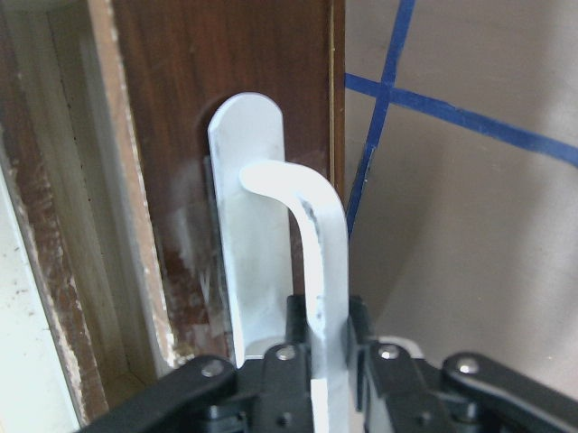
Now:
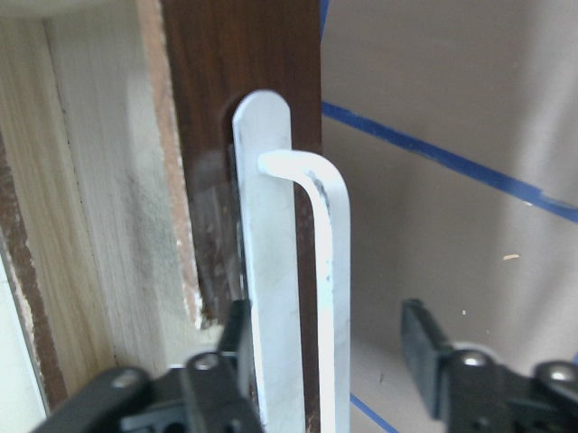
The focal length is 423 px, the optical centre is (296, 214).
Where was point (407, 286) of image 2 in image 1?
[514, 313]
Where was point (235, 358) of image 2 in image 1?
on the gripper
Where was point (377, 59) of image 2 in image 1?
[490, 39]
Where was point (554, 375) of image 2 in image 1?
on the gripper
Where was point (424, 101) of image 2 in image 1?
[556, 90]
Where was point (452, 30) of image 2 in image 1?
out of view
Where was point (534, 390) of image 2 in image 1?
on the gripper
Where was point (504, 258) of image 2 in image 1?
out of view
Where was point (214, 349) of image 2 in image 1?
on the gripper
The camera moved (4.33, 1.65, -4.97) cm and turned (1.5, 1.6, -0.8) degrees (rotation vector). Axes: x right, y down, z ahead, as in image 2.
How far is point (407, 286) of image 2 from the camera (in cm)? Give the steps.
Same point in image 1: (514, 313)
Lens distortion: small
With the camera's turn undone = (514, 313) rotated by (-1.5, -1.6, 0.8) degrees = (499, 326)
Parallax in x = 499 - 407 = 92 px
Pixels from centre = 499 - 296 = 203 px
Depth = (focal length × move right - pixels from centre × move ahead) / parallax = (423 × 4.33 - 203 × (-4.97)) / 92 = (1831.59 - (-1008.91)) / 92 = 2840.5 / 92 = 30.9 cm
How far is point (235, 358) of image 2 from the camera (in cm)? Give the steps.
Same point in image 1: it moves with the camera, so can't triangulate
Depth by eye ≈ 11.9 cm
